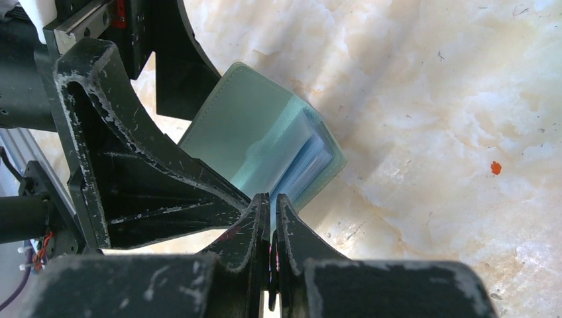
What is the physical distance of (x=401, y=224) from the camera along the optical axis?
0.600 ft

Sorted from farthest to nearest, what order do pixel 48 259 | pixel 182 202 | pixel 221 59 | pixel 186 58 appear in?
pixel 48 259
pixel 221 59
pixel 186 58
pixel 182 202

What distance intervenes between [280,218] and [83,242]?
15.06 inches

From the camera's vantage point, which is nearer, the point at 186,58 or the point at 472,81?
the point at 472,81

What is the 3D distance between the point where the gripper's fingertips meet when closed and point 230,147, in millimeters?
47

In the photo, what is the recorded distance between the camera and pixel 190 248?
0.913ft

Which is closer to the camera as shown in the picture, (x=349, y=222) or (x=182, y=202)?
(x=182, y=202)

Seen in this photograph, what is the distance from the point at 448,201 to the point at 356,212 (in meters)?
0.06

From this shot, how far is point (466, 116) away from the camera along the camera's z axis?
0.547ft

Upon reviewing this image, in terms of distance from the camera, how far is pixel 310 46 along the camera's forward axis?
21.9 cm

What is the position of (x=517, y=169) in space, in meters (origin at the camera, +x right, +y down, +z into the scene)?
(0.129, 0.005, 0.154)

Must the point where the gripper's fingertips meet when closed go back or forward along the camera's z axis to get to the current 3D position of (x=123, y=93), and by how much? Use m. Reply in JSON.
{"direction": "back", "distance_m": 0.053}

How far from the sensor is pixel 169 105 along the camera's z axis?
217 millimetres

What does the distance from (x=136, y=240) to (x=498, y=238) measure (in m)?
0.20

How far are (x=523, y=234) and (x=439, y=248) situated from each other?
0.04m

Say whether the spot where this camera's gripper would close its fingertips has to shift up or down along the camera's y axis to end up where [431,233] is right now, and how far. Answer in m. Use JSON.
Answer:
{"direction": "down", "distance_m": 0.024}

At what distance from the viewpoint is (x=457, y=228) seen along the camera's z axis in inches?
6.59

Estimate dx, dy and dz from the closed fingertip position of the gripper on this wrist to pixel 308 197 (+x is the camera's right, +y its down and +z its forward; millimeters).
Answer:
(20, 1, 19)

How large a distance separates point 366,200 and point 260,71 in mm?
136

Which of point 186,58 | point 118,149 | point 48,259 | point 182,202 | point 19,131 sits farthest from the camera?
point 19,131

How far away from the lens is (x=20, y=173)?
0.48m

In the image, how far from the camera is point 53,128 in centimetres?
14.5

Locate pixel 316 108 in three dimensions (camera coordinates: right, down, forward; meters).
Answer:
(0.026, -0.040, 0.215)

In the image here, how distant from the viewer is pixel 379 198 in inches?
7.51

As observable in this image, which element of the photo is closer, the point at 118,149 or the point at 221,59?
the point at 118,149

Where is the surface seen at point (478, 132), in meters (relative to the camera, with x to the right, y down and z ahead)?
(0.114, -0.016, 0.164)

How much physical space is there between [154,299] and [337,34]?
215mm
